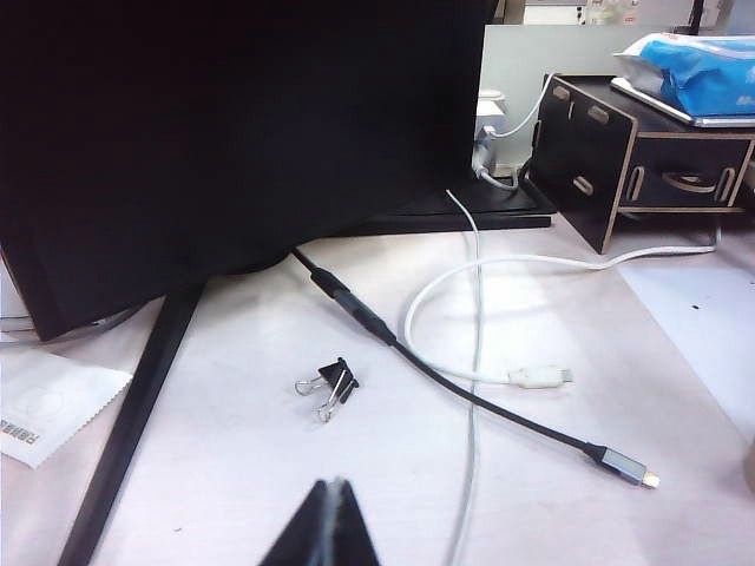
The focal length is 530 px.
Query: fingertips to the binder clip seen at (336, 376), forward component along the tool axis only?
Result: approx. 180 millimeters
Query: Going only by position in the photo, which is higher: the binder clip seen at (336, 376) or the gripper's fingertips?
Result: the binder clip seen at (336, 376)
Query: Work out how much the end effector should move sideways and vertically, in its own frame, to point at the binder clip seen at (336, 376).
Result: left 22 millimeters, down 117 millimeters
